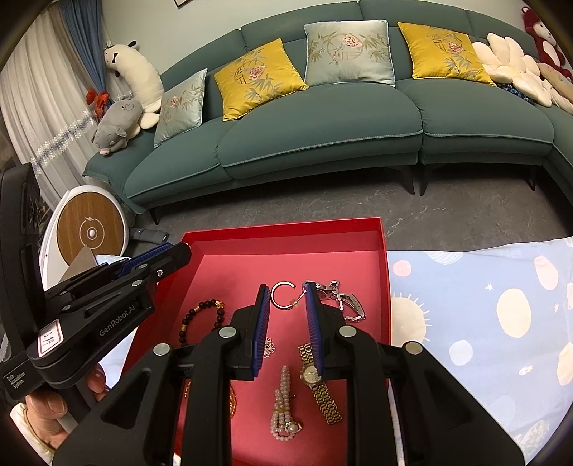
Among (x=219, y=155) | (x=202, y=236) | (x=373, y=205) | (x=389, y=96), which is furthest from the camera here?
(x=373, y=205)

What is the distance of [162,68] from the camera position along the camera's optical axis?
1136 millimetres

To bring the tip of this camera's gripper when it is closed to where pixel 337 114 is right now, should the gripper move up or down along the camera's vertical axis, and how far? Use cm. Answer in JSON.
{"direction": "up", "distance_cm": 39.7}

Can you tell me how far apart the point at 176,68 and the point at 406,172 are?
1581 millimetres

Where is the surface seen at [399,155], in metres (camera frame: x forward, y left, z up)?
(0.631, -0.374, 0.256)

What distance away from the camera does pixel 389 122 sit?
53.7cm

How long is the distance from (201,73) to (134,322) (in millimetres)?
1379

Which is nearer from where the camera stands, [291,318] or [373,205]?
[291,318]

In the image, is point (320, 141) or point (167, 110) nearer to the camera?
point (320, 141)

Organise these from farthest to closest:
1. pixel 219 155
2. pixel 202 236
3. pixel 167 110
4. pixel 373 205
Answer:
pixel 167 110, pixel 373 205, pixel 219 155, pixel 202 236

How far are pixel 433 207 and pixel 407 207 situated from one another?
106 mm

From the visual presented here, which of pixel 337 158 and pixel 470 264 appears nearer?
pixel 470 264

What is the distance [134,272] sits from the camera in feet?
0.36

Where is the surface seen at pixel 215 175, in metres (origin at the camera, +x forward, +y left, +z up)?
(0.802, 0.277, 0.220)

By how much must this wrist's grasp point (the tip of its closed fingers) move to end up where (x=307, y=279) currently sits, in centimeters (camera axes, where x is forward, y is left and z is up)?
(9.7, -2.0, -1.2)

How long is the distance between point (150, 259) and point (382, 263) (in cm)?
18.3

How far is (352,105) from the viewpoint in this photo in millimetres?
597

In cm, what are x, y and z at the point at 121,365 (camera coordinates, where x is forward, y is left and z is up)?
(20.3, 23.4, -18.8)

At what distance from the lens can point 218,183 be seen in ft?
2.82

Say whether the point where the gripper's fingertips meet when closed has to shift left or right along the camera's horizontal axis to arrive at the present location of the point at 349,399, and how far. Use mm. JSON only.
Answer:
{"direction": "right", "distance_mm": 17}

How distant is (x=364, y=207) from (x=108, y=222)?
1298mm

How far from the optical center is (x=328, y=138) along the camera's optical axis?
23.85 inches

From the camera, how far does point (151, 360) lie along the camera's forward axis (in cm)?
5.4

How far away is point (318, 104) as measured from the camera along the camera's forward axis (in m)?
0.66

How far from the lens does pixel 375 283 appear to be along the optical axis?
197 mm

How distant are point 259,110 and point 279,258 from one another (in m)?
0.79

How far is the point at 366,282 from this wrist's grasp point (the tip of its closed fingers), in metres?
0.11
